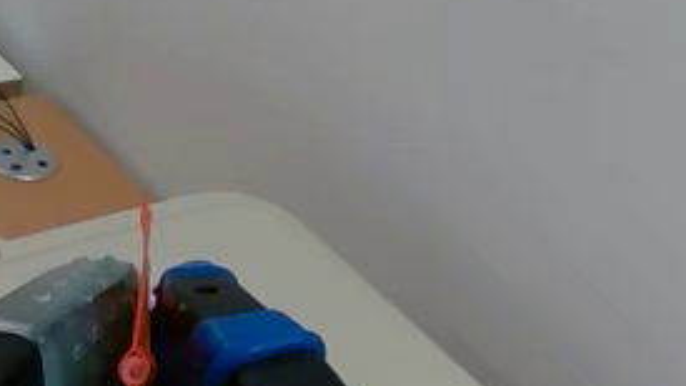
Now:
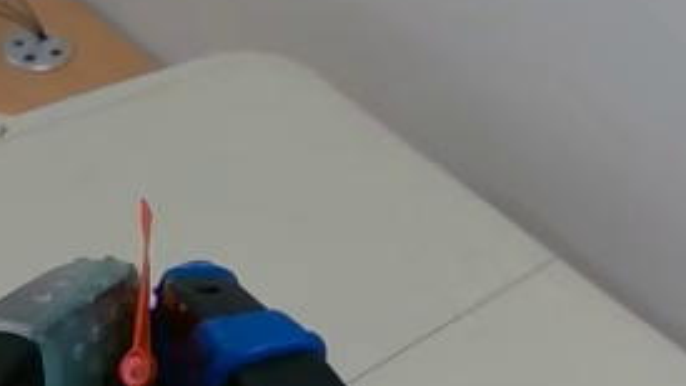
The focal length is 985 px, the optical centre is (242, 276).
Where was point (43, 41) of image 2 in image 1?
[30, 151]
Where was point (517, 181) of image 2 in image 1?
[478, 331]
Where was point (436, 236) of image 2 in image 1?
out of view
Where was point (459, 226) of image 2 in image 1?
[424, 379]
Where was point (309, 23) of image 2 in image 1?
[290, 163]
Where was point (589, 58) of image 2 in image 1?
[552, 226]
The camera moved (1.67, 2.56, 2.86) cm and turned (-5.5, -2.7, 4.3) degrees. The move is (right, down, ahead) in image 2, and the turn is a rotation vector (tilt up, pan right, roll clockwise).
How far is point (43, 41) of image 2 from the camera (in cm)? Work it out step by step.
In image 1: (30, 151)
Lens distortion: small
Corrected for the turn = (30, 151) rotated by (5.5, 2.7, -4.3) degrees = (63, 70)
Disparity in y = 70 − 41 = 29 px
Pixels from centre = 70 − 276 = -206 px
Depth = (focal length × move down − pixels from centre × move ahead) ÷ disparity = (985 × 2.56 − (-206) × 2.86) ÷ 29 = (2521.6 − (-589.16)) ÷ 29 = 3110.76 ÷ 29 = 107.3 cm
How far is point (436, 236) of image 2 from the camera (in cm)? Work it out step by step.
In image 1: out of view, so can't triangulate
Depth ≈ 59.7 cm
